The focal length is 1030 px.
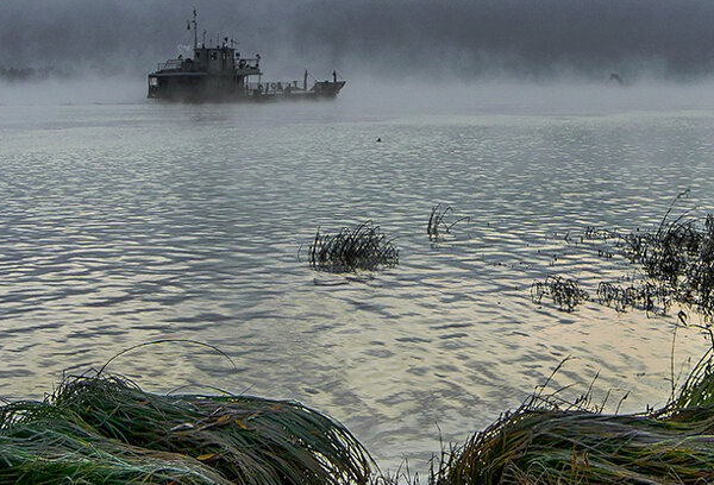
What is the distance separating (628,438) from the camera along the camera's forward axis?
8074 mm

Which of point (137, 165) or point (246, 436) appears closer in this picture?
point (246, 436)

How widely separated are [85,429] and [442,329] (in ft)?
26.5

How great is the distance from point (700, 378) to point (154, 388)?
677 centimetres

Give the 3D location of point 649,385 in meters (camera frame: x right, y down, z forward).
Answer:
(3.72, 1.83, 12.84)

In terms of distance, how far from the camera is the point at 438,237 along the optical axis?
25.8 meters

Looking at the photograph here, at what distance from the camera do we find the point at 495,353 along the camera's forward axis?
14.5 metres

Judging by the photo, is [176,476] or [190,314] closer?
[176,476]

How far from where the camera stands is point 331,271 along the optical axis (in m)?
21.7

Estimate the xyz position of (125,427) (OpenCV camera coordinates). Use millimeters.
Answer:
(-1996, 1605, 9150)

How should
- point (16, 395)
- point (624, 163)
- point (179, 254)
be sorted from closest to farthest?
point (16, 395) < point (179, 254) < point (624, 163)

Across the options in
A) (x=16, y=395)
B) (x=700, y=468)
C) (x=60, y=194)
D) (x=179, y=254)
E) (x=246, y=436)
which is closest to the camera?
(x=700, y=468)

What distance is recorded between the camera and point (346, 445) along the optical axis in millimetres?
9873

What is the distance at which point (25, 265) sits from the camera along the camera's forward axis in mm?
22611

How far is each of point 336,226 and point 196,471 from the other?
20.6m

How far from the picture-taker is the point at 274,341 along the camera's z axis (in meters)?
15.8

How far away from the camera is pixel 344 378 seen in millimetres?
13545

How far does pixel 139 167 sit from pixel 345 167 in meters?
10.4

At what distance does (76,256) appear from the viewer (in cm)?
2402

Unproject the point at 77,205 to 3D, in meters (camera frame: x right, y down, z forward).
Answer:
(-9.14, -1.24, 34.69)

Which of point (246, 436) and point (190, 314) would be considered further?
point (190, 314)

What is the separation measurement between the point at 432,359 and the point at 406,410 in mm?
2399

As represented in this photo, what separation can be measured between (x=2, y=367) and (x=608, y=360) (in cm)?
825
